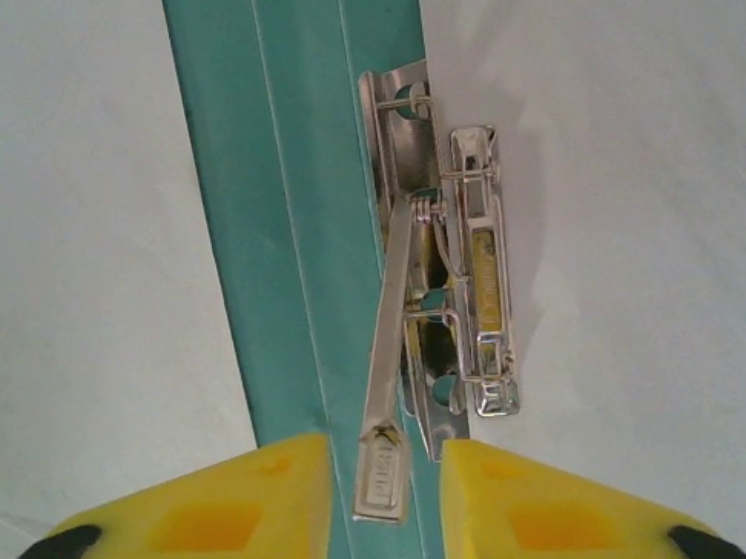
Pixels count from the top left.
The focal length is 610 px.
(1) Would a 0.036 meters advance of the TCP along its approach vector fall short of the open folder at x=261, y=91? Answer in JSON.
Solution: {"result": true}
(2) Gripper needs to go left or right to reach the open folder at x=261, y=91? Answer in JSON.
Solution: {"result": "left"}
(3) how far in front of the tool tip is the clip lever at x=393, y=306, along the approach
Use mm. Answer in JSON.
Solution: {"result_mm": 32}
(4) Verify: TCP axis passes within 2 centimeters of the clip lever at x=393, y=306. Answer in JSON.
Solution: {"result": true}
